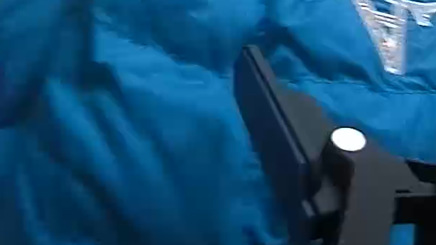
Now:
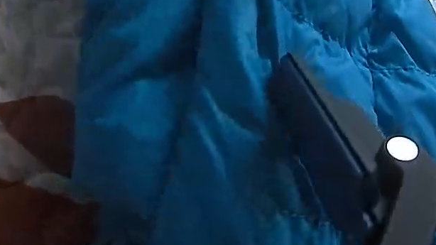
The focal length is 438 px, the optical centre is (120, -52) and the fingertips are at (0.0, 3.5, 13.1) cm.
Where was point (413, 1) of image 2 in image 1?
[322, 2]
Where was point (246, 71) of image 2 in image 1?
[59, 110]
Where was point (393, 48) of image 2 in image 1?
[281, 61]
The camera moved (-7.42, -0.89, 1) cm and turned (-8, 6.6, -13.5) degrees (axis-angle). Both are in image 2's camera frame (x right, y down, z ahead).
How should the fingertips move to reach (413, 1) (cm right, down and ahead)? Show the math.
Same point in image 1: (322, 2)
Lens distortion: too large to triangulate
Depth ~ 15.7 cm
Right of the camera ~ 12.7 cm
Down from the camera ~ 2.3 cm
Offset = (right, down, depth) - fingertips = (12.7, 2.3, 15.7) - (0.0, 3.5, 13.1) = (12.7, -1.2, 2.6) cm
Between the fingers? no
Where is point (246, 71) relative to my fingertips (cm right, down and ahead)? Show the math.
Same point in image 1: (59, 110)
Lens distortion: large, but it has little effect on this depth
Without the rotation = (59, 110) rotated by (8, -6.6, 13.5) degrees = (-19, 23)
Parallax in x = -19 - 246 = -265 px
Pixels from centre = -19 - 120 = -139 px
Depth = (focal length * move right - pixels from centre * move ahead) / parallax = (438 * (-7.42) - (-139) * 1) / (-265) = (-3249.96 - (-139)) / (-265) = -3110.96 / (-265) = 11.7 cm
Right of the camera ~ 3.6 cm
Down from the camera ~ 3.5 cm
Offset = (right, down, depth) - fingertips = (3.6, 3.5, 11.7) - (0.0, 3.5, 13.1) = (3.6, 0.0, -1.4) cm
Between the fingers? maybe
